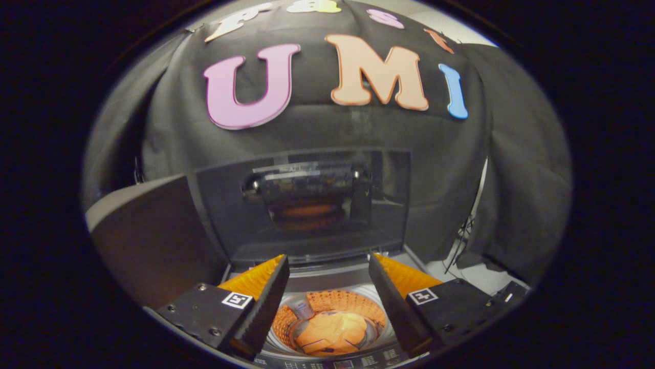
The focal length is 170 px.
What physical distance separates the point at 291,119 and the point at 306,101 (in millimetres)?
66

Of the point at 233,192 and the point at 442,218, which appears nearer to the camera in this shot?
the point at 233,192

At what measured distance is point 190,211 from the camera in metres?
0.211

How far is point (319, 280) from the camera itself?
0.876ft

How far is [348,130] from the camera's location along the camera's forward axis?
16.36 inches

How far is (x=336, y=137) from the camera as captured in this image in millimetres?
419

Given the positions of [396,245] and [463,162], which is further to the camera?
[463,162]

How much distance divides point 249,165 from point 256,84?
0.251 m

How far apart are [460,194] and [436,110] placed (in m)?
0.433

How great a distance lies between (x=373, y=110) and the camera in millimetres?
398

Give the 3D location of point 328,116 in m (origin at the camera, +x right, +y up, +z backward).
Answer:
(-0.009, 0.220, -0.388)

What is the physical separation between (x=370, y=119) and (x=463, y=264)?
1241 mm

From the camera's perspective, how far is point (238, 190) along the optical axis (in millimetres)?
398

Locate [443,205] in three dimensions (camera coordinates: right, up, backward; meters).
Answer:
(0.475, -0.067, -0.594)

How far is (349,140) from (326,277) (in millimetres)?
378

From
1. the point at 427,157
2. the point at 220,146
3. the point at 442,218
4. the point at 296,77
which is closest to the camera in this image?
the point at 296,77

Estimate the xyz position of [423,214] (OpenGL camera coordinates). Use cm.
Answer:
(36.5, -10.4, -58.8)

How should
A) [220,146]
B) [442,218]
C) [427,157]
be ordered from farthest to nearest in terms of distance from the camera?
[442,218] > [427,157] > [220,146]

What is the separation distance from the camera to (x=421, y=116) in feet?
1.405

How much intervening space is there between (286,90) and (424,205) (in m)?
0.630

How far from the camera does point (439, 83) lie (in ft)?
1.245

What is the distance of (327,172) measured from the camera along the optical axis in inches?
17.16
